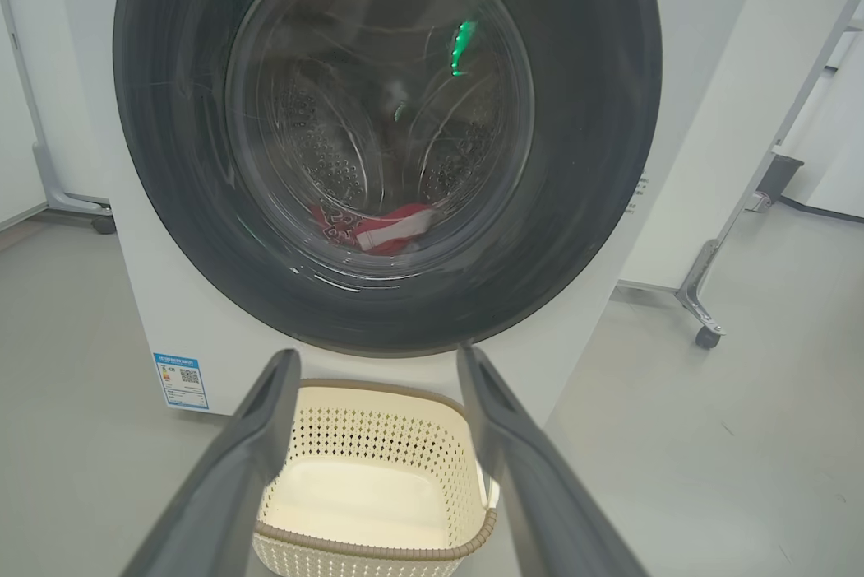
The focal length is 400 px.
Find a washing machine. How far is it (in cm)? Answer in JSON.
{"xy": [388, 159], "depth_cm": 36.2}
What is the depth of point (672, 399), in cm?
69.1
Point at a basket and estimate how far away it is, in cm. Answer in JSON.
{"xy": [376, 513], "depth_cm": 47.4}
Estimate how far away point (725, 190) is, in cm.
76.7
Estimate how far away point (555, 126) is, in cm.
29.5
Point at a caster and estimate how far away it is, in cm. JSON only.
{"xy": [709, 338], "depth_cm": 81.7}
